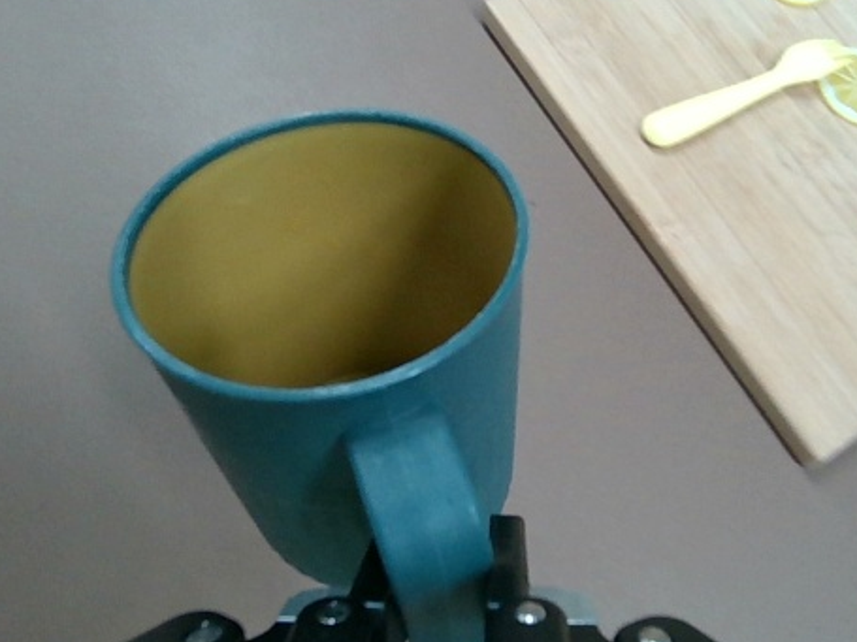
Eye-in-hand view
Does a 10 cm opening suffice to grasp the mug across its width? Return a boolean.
true
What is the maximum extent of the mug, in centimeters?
~10.5 cm
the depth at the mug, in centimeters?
~18.9 cm
